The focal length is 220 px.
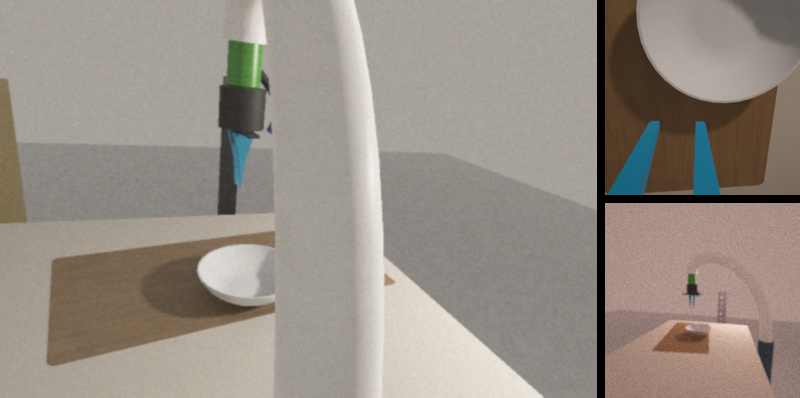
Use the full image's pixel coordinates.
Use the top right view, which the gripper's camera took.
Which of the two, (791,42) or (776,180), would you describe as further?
(776,180)

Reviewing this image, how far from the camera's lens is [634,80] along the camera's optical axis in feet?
0.945

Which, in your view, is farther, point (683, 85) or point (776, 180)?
point (776, 180)

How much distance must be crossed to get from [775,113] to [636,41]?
0.218 meters

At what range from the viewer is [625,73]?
0.283 m

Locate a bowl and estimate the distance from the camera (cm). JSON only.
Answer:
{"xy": [726, 43], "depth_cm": 26.5}

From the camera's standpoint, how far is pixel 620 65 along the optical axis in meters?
0.277

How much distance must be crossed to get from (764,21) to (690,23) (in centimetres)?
8.6

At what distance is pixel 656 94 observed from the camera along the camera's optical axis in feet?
0.984

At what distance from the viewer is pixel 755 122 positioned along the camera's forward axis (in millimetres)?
331

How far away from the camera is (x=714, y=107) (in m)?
0.314

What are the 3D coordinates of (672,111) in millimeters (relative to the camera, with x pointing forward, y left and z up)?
(315, 44, -21)

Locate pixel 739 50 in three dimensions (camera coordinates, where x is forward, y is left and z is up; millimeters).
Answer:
(269, -46, 58)

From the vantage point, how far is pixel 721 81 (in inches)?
10.63

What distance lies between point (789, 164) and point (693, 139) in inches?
7.08

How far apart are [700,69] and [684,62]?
2.2 cm

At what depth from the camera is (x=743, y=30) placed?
0.257 metres
